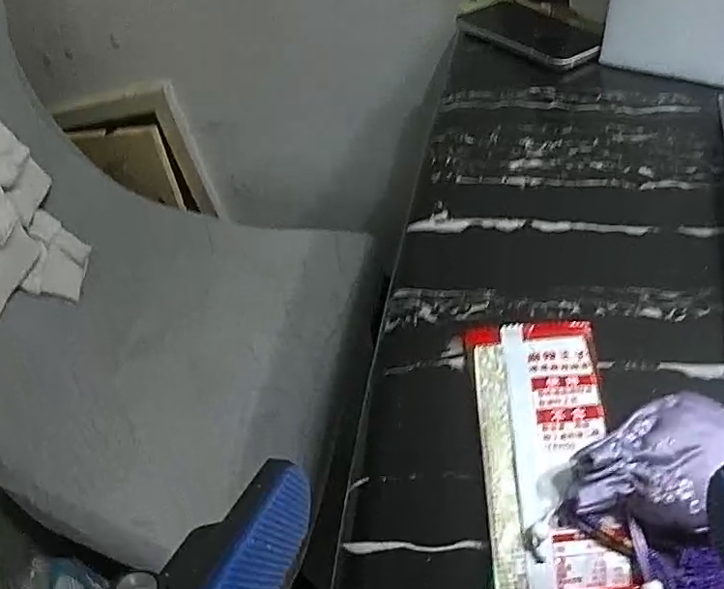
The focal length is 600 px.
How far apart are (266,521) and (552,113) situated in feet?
1.247

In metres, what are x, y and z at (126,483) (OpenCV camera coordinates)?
(-0.271, 0.202, 0.602)

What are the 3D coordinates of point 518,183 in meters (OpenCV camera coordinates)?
(0.096, -0.070, 0.358)

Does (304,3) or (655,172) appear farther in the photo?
(304,3)

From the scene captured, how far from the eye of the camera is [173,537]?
1.834 ft

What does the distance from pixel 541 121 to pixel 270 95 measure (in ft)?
1.611

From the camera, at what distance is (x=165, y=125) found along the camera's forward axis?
2.789ft

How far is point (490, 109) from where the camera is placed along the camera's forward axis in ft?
1.378

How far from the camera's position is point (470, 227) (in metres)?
0.340

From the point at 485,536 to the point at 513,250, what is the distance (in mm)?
161

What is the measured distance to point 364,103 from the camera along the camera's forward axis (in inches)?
30.11

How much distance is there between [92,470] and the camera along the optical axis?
0.614 meters

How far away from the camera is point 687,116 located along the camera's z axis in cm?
37.2

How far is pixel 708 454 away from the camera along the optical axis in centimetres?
18.1

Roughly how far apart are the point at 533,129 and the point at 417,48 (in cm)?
35.1

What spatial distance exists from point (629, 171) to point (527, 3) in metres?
0.284

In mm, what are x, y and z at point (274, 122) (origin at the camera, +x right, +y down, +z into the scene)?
(-133, -241, 822)

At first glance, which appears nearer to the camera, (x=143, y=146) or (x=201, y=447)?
(x=201, y=447)

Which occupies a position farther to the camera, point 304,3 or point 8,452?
point 304,3

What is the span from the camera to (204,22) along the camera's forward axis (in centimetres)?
72.1

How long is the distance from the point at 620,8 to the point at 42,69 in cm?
85.8

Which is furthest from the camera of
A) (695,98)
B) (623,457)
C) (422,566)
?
(695,98)

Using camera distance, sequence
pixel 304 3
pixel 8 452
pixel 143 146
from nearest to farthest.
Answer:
pixel 8 452 < pixel 304 3 < pixel 143 146
